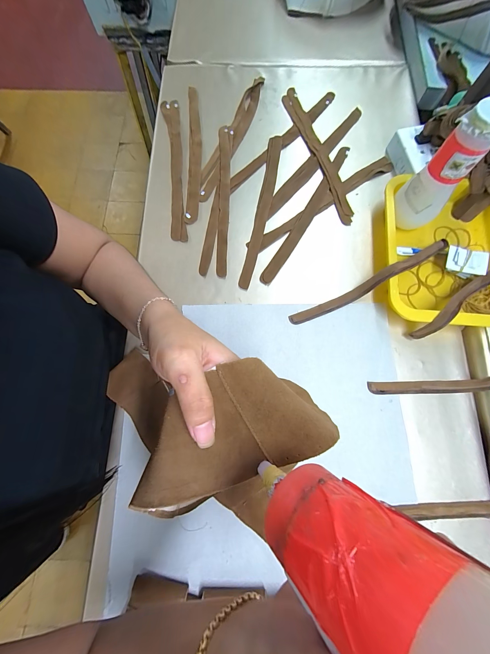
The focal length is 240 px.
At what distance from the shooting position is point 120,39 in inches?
31.25

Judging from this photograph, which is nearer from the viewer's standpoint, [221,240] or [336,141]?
[221,240]

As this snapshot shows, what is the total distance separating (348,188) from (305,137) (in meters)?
0.136

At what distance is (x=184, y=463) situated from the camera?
0.537 feet

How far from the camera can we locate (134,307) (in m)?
0.234

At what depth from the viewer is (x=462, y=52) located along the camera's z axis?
1.592 ft

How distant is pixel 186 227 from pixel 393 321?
38.1 cm

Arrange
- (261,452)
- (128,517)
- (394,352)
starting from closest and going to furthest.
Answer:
(261,452)
(128,517)
(394,352)

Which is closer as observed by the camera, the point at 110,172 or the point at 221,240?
the point at 221,240

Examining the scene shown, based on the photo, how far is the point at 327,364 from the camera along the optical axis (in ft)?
1.234

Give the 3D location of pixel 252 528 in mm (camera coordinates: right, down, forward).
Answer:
(10, 255, 309)

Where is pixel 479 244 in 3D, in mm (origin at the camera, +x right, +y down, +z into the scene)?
(376, -132, 391)

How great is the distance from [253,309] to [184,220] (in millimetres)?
203

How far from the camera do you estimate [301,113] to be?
19.48 inches

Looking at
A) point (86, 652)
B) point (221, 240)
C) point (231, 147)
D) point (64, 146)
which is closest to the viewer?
point (86, 652)

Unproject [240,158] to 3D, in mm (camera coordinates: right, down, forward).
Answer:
(-9, -317, 459)

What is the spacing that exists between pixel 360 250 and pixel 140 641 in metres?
0.517

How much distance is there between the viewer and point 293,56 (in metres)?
0.534

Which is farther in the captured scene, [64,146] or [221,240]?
[64,146]

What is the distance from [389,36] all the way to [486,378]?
74.6 cm

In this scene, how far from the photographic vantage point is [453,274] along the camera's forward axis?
0.398 meters

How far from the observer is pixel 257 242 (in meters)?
0.419

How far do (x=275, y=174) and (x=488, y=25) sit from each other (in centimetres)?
48.8
